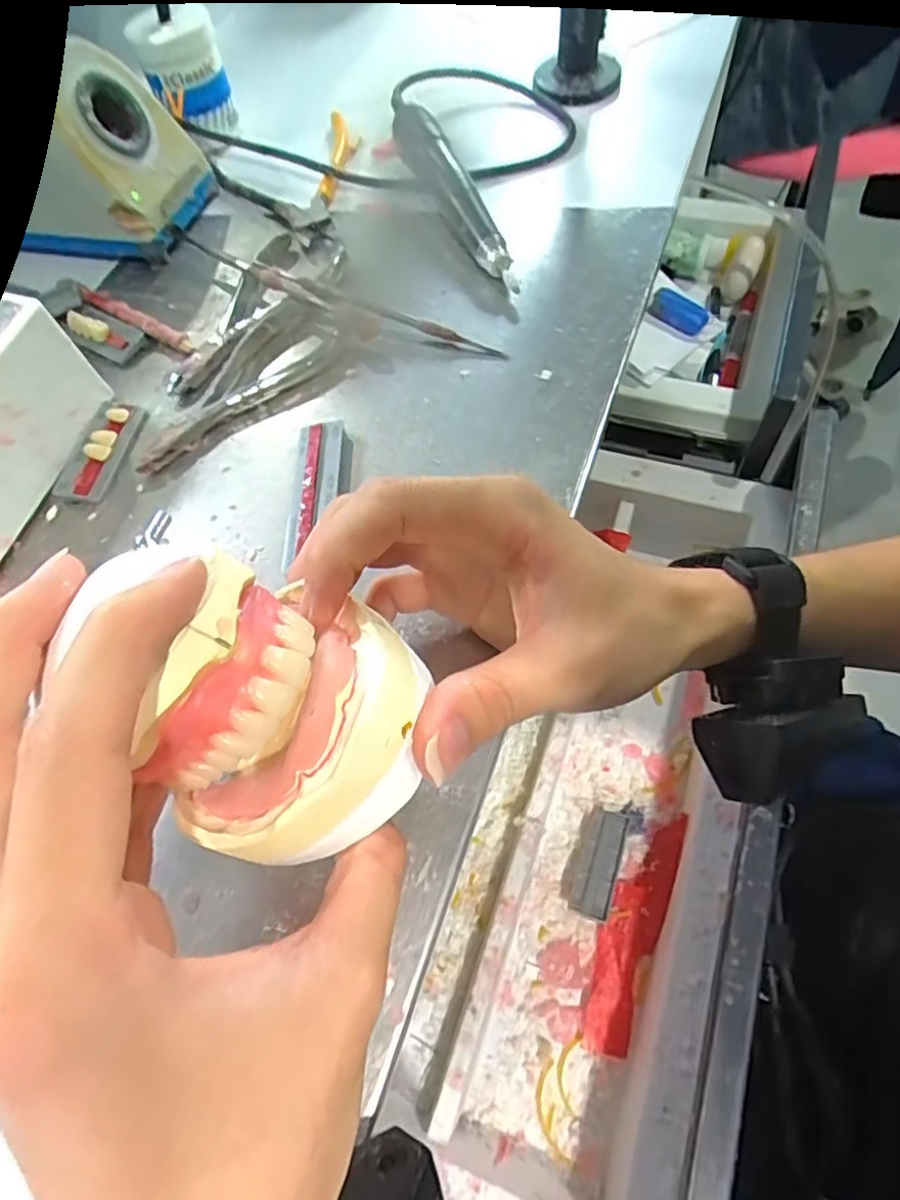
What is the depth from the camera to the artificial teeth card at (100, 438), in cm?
31.3
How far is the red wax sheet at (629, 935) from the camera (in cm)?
33.8
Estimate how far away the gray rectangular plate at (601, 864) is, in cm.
35.7
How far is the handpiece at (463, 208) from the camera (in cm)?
36.6
